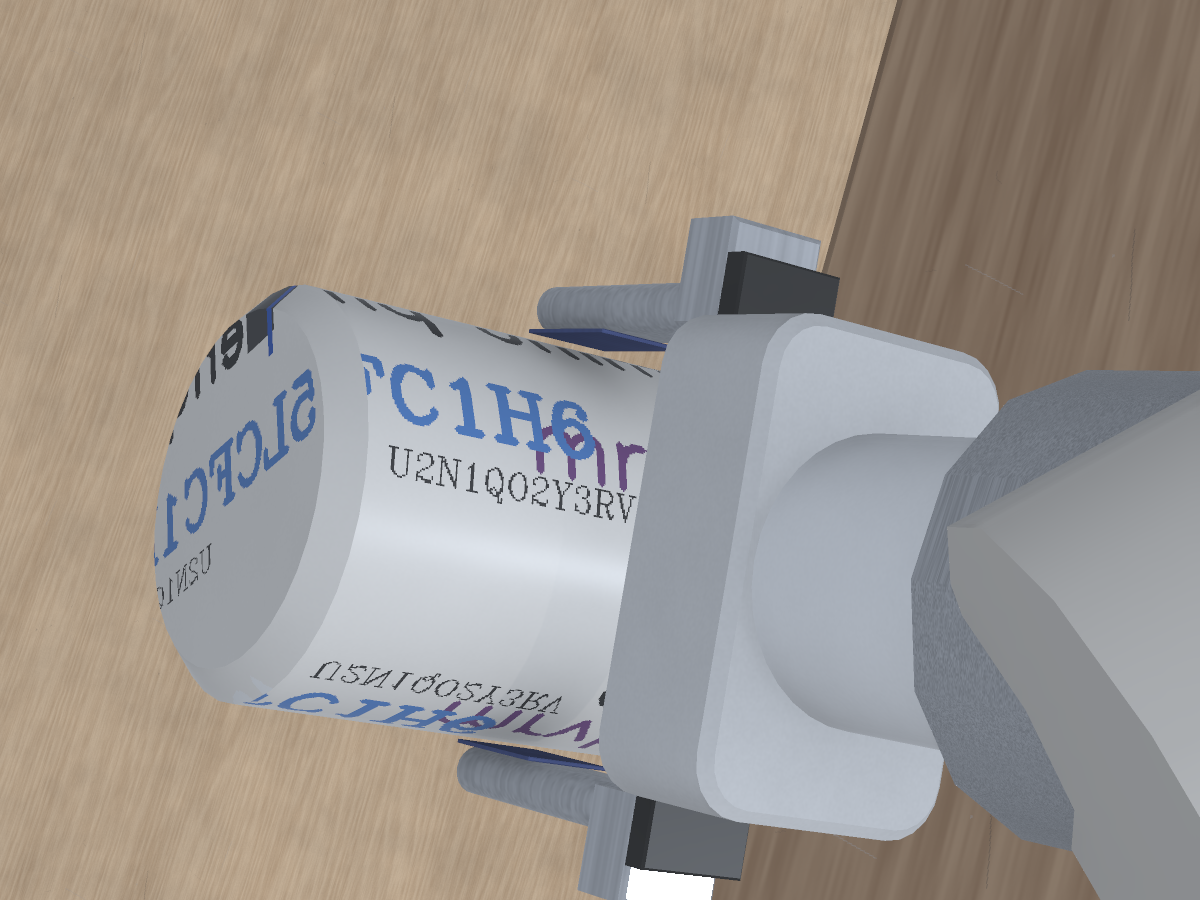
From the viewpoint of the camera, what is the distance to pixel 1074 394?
0.374 m

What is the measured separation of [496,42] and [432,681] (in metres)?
1.246

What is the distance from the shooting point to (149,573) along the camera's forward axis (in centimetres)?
163.3

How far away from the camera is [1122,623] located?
0.969ft

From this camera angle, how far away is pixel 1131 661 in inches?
11.51

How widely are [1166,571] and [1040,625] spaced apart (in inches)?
0.84

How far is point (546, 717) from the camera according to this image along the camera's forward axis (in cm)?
51.7

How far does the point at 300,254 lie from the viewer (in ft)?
5.497

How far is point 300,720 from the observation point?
160.7 centimetres

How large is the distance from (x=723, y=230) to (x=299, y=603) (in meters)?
0.104

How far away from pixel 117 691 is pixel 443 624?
1167mm

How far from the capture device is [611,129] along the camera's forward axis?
66.34 inches

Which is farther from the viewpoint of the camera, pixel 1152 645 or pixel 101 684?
pixel 101 684

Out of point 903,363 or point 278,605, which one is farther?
point 278,605

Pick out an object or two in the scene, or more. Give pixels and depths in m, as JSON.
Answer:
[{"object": "jar", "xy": [402, 520], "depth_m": 0.477}]

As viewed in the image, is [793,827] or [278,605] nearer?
[793,827]

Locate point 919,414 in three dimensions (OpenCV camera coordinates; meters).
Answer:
(0.055, -0.006, 0.444)

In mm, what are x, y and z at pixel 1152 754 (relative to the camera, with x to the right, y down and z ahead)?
(62, 34, 291)
